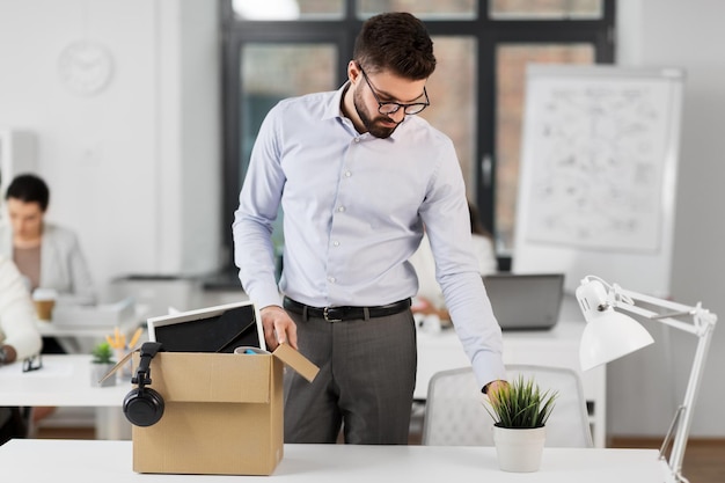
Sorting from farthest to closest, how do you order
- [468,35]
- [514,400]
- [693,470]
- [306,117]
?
[468,35]
[693,470]
[306,117]
[514,400]

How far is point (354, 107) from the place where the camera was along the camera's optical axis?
2.47 metres

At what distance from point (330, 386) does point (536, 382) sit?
0.59m

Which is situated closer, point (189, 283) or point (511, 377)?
point (511, 377)

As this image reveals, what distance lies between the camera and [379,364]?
99.4 inches

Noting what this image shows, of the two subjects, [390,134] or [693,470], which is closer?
[390,134]

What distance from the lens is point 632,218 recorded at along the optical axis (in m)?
5.07

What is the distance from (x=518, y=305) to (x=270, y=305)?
1938 mm

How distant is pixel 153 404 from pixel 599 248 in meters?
3.43

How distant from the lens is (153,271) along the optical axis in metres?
5.66

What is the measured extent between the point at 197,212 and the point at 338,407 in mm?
3485

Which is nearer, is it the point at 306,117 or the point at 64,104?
the point at 306,117

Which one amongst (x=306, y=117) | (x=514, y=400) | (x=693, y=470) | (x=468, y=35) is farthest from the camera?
(x=468, y=35)

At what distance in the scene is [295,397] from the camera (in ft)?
8.38

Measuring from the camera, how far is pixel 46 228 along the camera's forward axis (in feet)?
16.6

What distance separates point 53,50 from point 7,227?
44.6 inches

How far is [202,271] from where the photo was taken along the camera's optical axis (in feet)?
19.6

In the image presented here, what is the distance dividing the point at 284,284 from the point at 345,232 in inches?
8.9

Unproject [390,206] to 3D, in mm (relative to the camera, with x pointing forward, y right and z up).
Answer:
(2480, 66, 80)

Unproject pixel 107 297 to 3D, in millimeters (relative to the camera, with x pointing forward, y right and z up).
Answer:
(5633, -1344, -292)

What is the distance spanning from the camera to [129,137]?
562cm

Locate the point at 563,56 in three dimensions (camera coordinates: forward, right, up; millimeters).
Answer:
(6008, 1128, 1040)

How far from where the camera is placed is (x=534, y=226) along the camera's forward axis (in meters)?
5.23
